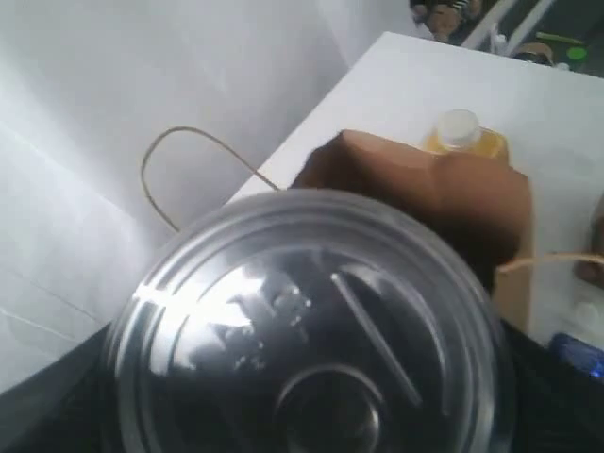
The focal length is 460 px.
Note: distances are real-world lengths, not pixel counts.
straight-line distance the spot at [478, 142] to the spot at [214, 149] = 43.8 centimetres
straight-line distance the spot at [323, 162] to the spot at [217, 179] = 46.7 centimetres
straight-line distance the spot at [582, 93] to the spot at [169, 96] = 56.9 centimetres
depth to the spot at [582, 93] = 63.2 centimetres
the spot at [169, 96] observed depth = 66.8 centimetres
